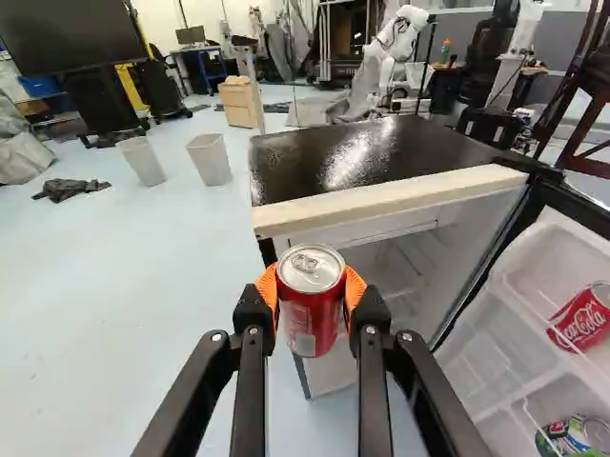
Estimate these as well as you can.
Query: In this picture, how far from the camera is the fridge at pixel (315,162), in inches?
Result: 17.1 inches
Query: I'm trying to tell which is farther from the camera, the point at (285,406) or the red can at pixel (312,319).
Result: the point at (285,406)
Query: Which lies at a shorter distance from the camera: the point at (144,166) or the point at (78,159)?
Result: the point at (144,166)
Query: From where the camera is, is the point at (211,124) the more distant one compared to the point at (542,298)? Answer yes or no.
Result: yes
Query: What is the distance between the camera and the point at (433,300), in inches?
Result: 26.5 inches
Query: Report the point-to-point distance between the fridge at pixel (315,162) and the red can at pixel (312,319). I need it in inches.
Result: 12.8 inches
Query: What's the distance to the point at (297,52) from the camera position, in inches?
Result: 269.1 inches
